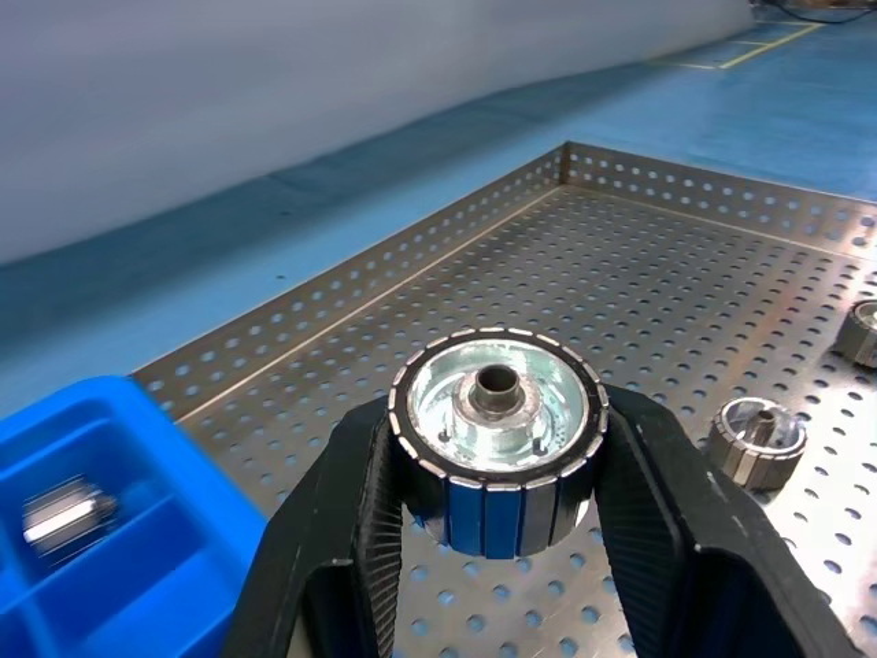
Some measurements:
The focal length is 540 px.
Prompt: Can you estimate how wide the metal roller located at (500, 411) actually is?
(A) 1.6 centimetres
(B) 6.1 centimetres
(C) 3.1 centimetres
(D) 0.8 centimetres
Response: (C)

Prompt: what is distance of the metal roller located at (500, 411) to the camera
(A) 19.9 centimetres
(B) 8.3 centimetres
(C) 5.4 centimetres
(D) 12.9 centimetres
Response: (B)

